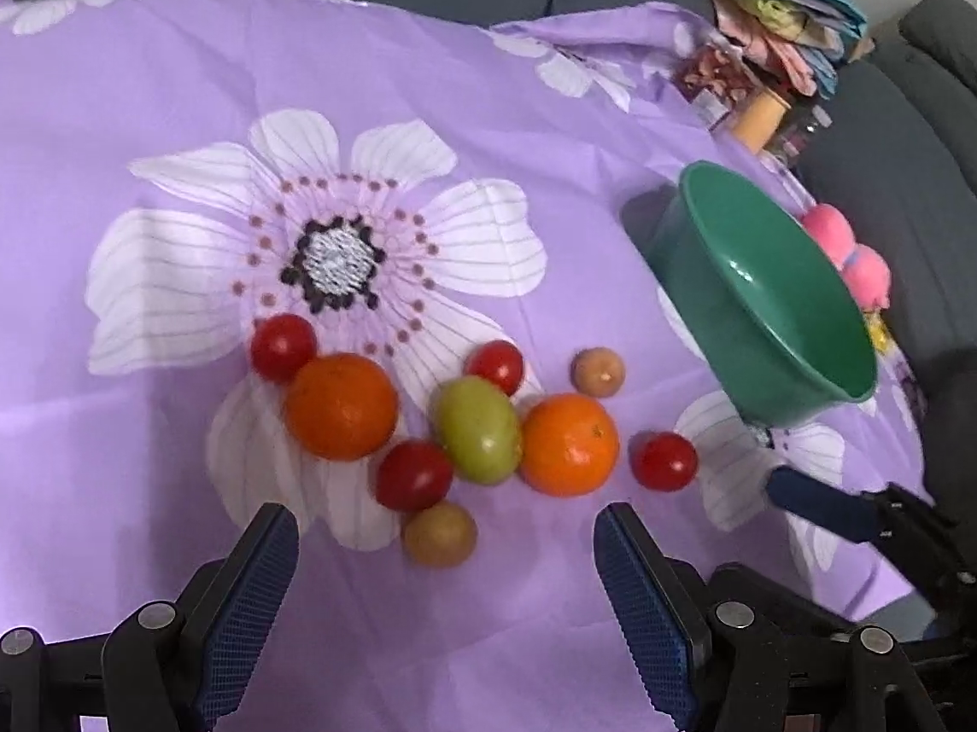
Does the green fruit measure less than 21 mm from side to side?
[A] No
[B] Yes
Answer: A
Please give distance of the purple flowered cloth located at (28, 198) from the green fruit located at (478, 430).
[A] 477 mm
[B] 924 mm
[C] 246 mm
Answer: C
